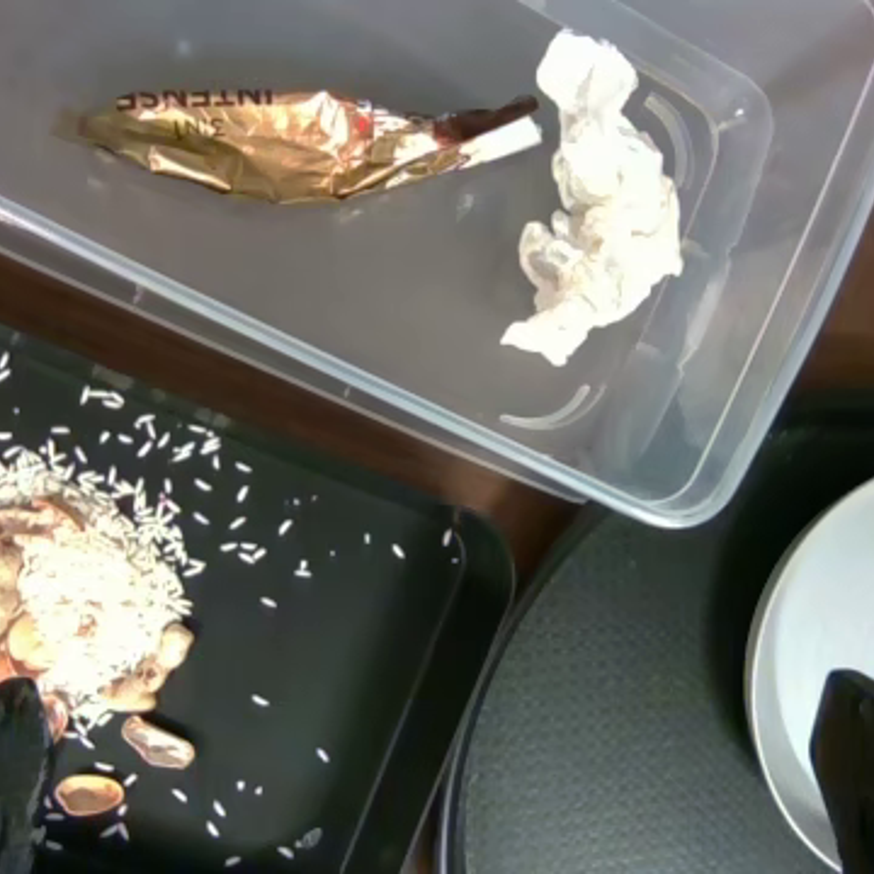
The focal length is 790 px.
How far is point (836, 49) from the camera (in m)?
0.258
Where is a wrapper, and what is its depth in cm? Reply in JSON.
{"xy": [270, 142], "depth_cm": 27.8}
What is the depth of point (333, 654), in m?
0.310
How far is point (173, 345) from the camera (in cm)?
30.2
